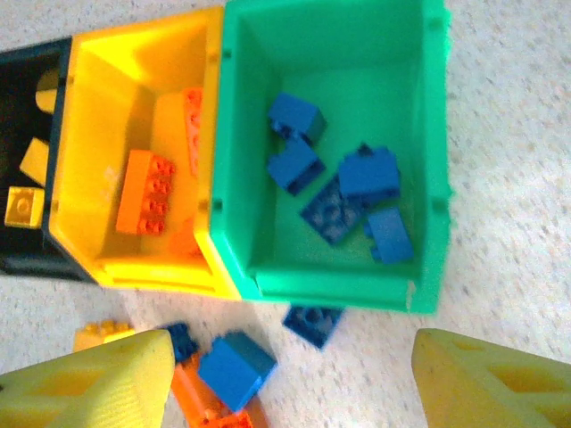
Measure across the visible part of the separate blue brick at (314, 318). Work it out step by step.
Actual size ≈ 3.0 cm
Edges: (293, 305), (333, 331)
Size in the image = √((333 − 293)² + (331 − 305)²) = 48 px
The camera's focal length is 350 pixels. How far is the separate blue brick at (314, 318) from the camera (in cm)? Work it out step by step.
Depth = focal length × actual size / size in the image = 350 × 3.0 / 48 = 21.9 cm
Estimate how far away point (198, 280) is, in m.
0.234
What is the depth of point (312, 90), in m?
0.262
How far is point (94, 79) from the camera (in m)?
0.250
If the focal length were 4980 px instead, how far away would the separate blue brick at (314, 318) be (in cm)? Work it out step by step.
Depth = focal length × actual size / size in the image = 4980 × 3.0 / 48 = 311.2 cm
